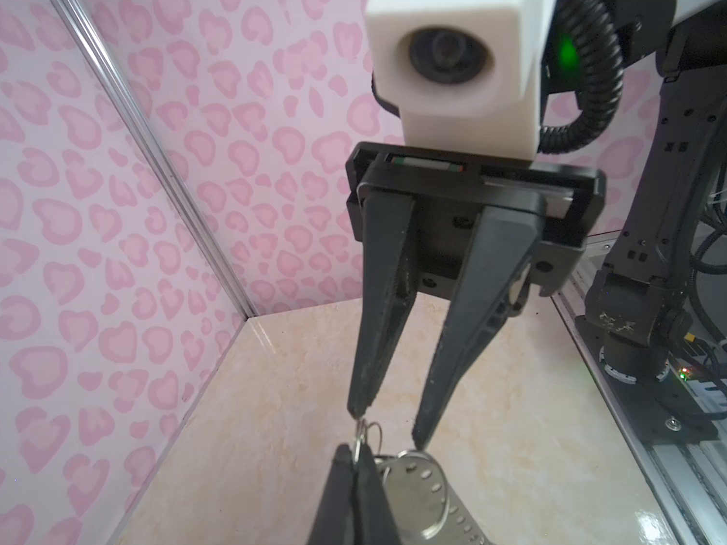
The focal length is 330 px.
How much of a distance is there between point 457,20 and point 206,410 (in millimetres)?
733

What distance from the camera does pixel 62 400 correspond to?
47.5 cm

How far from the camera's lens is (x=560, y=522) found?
346mm

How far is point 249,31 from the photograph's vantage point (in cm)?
59.6

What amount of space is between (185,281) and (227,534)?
495 millimetres

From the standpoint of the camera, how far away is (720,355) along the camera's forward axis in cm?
42.4

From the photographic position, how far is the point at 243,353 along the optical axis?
75.4cm

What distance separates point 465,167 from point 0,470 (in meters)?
0.640

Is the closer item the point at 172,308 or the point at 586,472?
the point at 586,472

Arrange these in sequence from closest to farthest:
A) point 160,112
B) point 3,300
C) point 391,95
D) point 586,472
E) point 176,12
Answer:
point 391,95
point 586,472
point 3,300
point 176,12
point 160,112

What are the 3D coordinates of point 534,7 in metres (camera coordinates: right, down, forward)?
(0.034, -0.049, 0.067)

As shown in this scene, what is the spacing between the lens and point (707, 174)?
313 mm

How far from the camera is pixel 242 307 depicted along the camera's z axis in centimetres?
88.8

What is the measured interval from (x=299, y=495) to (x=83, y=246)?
0.527m

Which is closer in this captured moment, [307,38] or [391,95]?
[391,95]

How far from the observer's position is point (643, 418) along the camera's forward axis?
0.394 m

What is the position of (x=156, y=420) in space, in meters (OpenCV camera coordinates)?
(-0.402, 0.269, 0.609)

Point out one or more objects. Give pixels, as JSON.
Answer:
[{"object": "grey plate", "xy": [426, 493]}, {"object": "small split ring", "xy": [363, 435]}]
